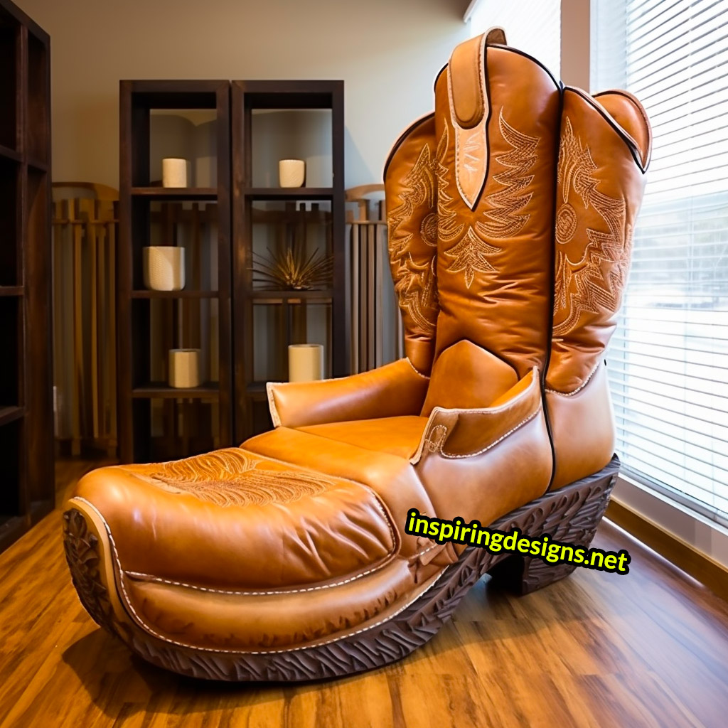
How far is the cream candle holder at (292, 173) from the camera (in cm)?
328.1
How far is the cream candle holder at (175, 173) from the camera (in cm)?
326.4
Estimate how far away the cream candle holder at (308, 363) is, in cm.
323.2
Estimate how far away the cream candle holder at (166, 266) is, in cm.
326.4
